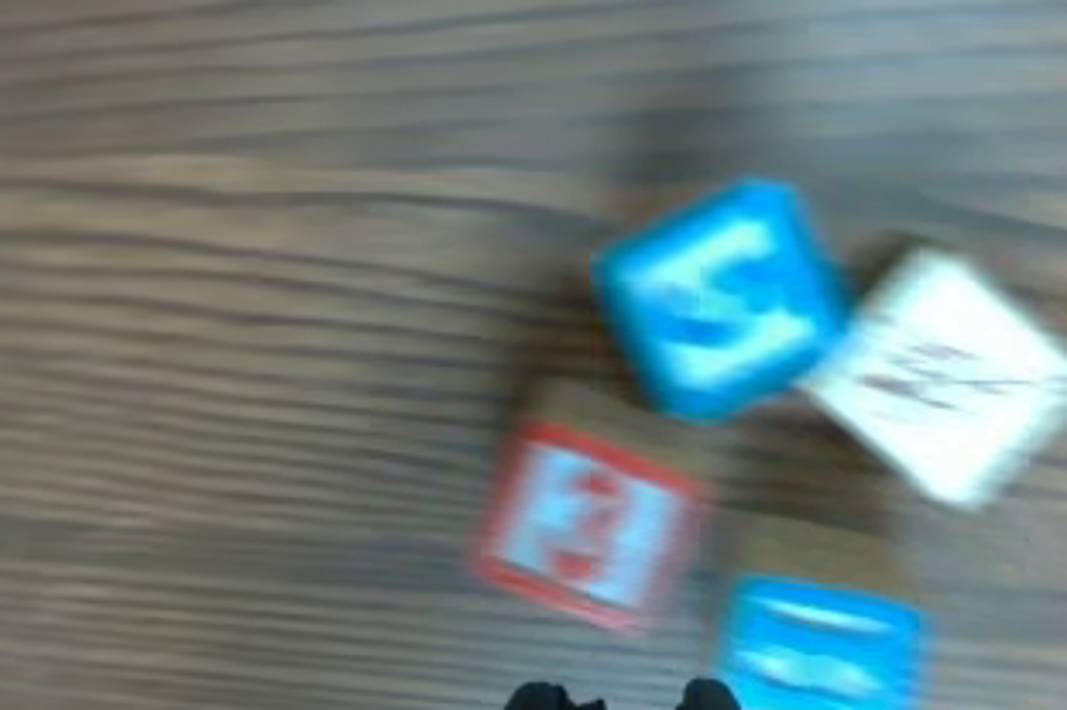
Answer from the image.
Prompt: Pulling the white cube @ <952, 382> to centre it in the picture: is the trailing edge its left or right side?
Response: right

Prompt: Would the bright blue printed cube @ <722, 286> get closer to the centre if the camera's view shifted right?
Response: yes

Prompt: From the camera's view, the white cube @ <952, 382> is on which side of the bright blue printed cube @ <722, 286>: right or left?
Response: right

